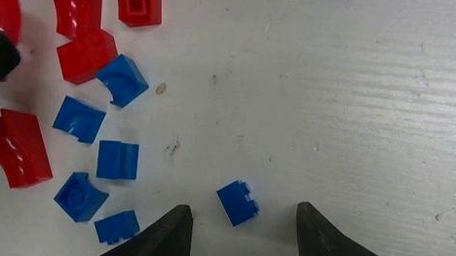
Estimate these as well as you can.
If air were blown at the small red curved plastic brick at (12, 137) from the outside inward toward the photo's middle, which way would the small red curved plastic brick at (12, 137) be pushed, left or right? -> Right.
In the picture, is moving to the small red curved plastic brick at (12, 137) from the centre a move away from or towards the left edge? -> Towards.
